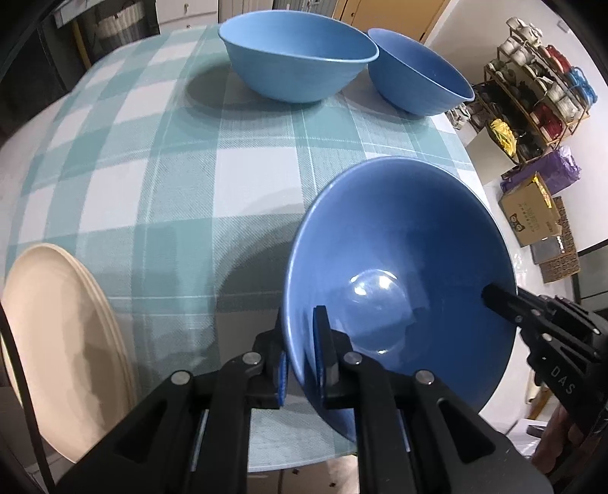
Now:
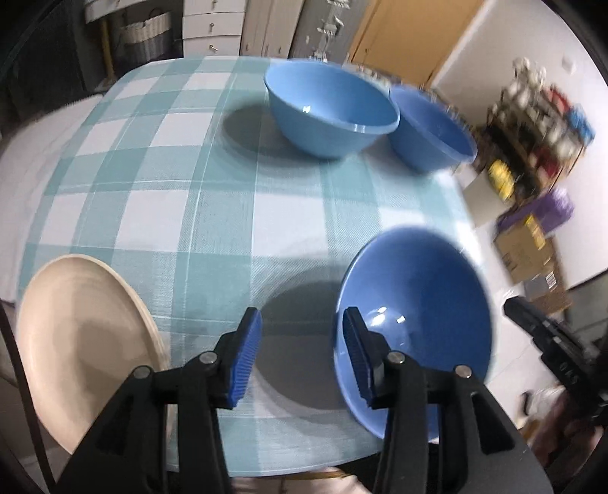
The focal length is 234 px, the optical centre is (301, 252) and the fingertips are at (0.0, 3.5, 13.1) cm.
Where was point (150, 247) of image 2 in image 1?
[110, 225]
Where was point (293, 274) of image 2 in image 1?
[262, 234]
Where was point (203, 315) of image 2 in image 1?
[162, 291]
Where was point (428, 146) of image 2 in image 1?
[415, 77]
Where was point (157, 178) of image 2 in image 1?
[118, 153]
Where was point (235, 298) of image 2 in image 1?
[196, 269]
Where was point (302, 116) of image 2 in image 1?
[264, 56]
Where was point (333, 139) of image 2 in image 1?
[304, 77]
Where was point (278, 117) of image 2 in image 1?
[239, 68]
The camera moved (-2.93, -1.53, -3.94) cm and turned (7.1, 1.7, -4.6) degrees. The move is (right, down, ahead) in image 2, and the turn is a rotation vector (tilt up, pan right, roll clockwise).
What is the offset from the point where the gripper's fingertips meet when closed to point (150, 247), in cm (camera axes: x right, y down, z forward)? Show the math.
In image 1: (110, 225)
Lens distortion: too large to triangulate
Depth by eye ≈ 20.0 cm
Right of the camera ≈ -15.2 cm
Down from the camera ≈ -0.4 cm
Offset = (right, down, depth) − fingertips = (-15.2, -0.4, 20.0) − (0.0, 3.5, 13.1) = (-15.2, -3.9, 6.9) cm
Between the fingers? no
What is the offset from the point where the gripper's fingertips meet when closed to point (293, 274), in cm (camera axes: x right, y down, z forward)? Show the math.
In image 1: (262, 234)
Lens distortion: small
Without the rotation = (262, 234) rotated by (-7.1, -1.7, 4.6) degrees = (255, 260)
Shift in x = 255 − 293 = -38 px
Pixels from centre = 255 − 301 = -46 px
Depth = (focal length × move right − pixels from centre × move ahead) ÷ shift = (234 × (-2.93) − (-46) × (-3.94)) ÷ (-38) = (-685.62 − 181.24) ÷ (-38) = -866.86 ÷ (-38) = 22.8 cm
Right of the camera = (x − centre x) × depth ÷ focal length = (293 − 301) × 22.8 ÷ 234 = -0.8 cm
Down from the camera = (y − centre y) × depth ÷ focal length = (274 − 252) × 22.8 ÷ 234 = 2.1 cm
Offset = (right, down, depth) − fingertips = (-0.8, 2.1, 22.8) − (0.0, 3.5, 13.1) = (-0.8, -1.4, 9.7) cm
Between the fingers? no
